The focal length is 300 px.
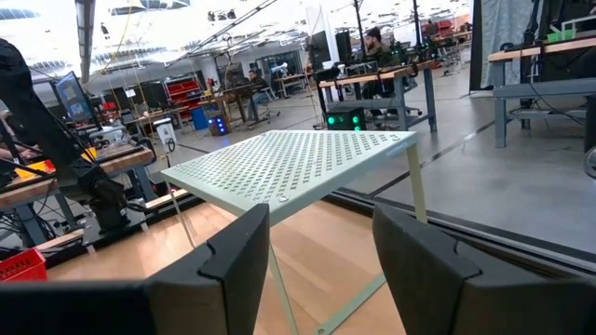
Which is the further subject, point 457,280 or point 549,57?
point 549,57

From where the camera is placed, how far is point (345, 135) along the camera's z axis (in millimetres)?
413

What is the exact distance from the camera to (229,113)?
16.023 ft

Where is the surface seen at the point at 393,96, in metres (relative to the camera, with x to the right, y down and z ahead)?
(1.095, -0.791, 3.414)

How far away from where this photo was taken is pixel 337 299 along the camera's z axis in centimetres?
34.6

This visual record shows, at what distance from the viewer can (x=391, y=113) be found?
3620 mm

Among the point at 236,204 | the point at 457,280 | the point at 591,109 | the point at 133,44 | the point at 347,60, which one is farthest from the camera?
the point at 133,44

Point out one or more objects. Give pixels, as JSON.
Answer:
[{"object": "pale green mesh riser", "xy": [298, 163]}]

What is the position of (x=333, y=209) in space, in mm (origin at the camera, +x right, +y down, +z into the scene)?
(68, 81, 557)

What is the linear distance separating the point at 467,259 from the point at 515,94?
3.085 meters

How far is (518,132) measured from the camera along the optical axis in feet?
10.040

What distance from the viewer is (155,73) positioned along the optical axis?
441.3cm

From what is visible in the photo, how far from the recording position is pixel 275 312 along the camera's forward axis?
0.350 metres

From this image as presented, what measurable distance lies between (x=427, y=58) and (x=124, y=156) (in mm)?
3185

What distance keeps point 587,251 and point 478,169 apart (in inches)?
44.55

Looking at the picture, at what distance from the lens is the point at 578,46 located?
2.079 metres

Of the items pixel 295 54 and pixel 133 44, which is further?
pixel 295 54

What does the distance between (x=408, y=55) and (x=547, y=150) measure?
1621mm
